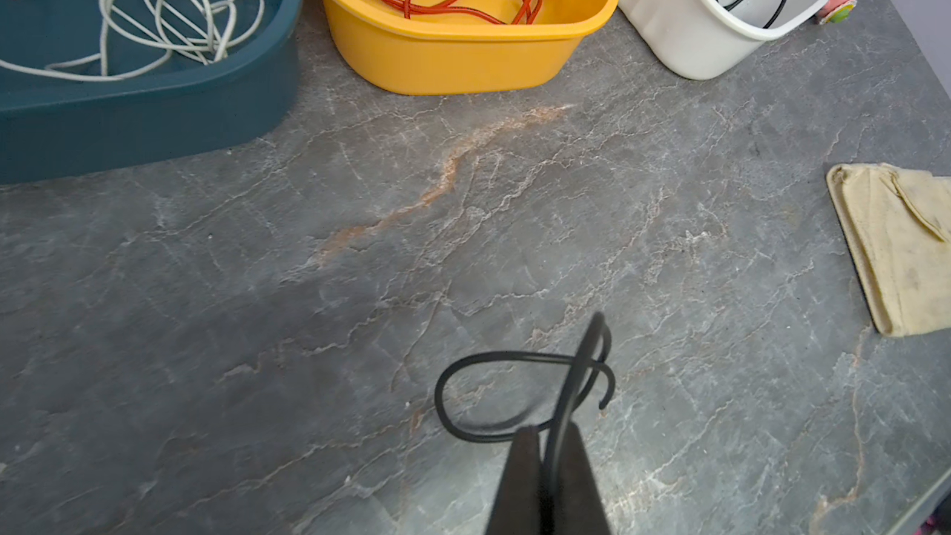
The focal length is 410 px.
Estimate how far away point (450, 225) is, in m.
0.222
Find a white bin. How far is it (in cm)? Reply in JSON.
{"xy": [701, 38], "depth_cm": 28.0}
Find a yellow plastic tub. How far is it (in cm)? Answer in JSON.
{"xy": [439, 53], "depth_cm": 19.6}
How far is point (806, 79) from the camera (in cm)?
38.5
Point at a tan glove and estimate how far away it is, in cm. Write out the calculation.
Pixel: (947, 268)
Endpoints: (928, 172), (949, 326)
Apparent span = sqrt((949 - 928)**2 + (326 - 172)**2) = 155 px
True span ~ 13.2 cm
Distance from the camera = focal length * true span / apparent span = 410 * 13.2 / 155 = 34.9 cm
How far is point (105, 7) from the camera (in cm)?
18.3
